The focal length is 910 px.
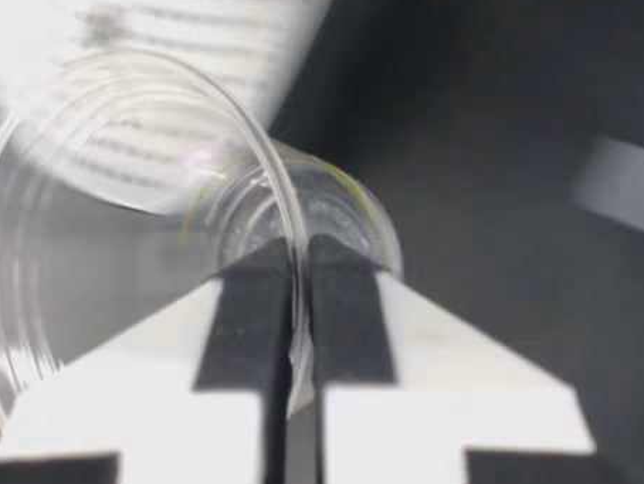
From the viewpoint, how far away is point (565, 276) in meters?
0.237

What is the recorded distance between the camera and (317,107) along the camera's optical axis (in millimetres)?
275

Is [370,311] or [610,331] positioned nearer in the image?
[370,311]

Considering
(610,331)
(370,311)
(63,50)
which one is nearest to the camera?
(370,311)

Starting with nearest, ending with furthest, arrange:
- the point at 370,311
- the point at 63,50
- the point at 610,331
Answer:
the point at 370,311 → the point at 610,331 → the point at 63,50

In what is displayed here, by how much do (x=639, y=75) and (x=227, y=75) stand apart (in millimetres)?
123

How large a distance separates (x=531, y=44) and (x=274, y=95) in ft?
0.251

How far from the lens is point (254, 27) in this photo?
0.915 ft

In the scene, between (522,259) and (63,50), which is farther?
(63,50)

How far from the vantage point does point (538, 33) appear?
0.246 metres

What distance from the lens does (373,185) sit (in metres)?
0.278

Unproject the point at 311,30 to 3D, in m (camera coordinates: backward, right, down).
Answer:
(-0.267, -0.003, -0.062)

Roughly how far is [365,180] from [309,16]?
0.052 meters

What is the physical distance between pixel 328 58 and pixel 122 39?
0.286 feet

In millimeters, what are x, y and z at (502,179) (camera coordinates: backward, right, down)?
(-250, 49, -17)

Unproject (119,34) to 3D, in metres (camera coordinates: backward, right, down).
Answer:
(-0.318, -0.071, -0.073)

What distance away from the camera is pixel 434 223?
264 mm

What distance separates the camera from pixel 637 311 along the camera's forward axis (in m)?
0.225

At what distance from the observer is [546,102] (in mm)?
243

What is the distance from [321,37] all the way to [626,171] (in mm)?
95

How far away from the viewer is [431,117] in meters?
0.264

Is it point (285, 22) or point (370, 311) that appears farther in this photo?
point (285, 22)

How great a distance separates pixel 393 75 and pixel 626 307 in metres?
0.094
